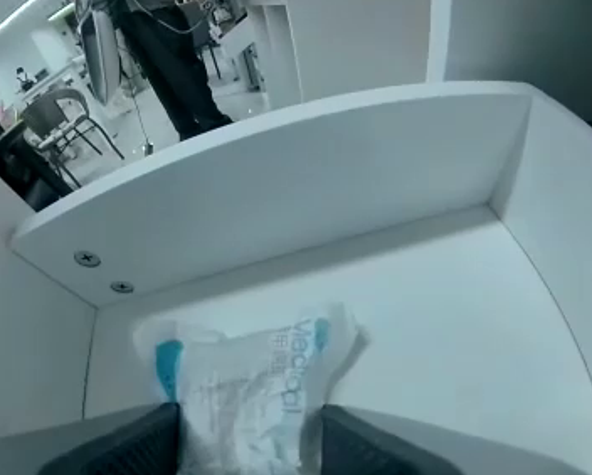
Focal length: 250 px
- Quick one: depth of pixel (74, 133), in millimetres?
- 1341 millimetres
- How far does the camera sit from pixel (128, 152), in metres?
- 1.614 metres
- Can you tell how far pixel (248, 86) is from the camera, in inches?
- 75.1 inches
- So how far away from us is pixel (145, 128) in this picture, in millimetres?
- 1798 millimetres
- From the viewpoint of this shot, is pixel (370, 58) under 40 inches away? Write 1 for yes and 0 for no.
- 1
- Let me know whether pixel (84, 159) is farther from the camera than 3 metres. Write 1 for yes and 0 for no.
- 0
